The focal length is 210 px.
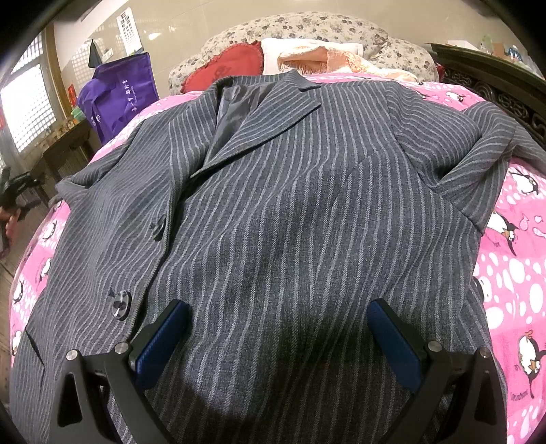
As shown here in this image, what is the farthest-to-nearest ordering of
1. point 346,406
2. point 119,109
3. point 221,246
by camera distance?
point 119,109, point 221,246, point 346,406

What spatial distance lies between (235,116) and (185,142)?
0.071 meters

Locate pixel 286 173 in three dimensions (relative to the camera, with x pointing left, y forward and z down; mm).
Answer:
(-9, 153, -51)

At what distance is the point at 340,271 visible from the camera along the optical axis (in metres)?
0.113

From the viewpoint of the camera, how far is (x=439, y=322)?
0.087m

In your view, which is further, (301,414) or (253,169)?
(253,169)

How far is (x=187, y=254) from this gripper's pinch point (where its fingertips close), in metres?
0.065

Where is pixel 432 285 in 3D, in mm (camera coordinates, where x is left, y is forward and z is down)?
(-95, 99, 27)

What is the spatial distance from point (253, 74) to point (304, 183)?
81.9cm

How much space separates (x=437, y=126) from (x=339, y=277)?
19.1 centimetres

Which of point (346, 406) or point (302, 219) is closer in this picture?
point (346, 406)

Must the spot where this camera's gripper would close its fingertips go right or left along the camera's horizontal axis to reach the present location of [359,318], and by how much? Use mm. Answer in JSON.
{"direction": "right", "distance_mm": 45}

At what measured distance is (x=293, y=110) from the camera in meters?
0.201

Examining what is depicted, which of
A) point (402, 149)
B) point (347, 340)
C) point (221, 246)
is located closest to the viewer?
point (347, 340)

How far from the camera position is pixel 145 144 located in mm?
245

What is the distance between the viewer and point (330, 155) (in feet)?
0.496

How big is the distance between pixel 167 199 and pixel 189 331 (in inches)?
4.88

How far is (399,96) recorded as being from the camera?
0.177 metres

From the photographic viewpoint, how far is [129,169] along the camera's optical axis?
8.92 inches

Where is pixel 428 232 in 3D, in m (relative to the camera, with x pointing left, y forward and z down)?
(-0.102, 0.112, -0.006)

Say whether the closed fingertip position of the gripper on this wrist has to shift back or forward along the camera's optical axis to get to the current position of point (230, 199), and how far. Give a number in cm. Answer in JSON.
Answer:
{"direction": "forward", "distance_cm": 2.3}

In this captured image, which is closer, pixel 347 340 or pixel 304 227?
pixel 347 340

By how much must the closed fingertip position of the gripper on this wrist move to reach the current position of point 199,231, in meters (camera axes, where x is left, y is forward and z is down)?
(0.053, 0.011, -0.044)

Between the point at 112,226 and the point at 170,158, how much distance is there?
0.100 metres

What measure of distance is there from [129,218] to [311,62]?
72.3 centimetres

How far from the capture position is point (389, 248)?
11.3 centimetres

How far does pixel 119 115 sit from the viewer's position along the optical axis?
0.491 m
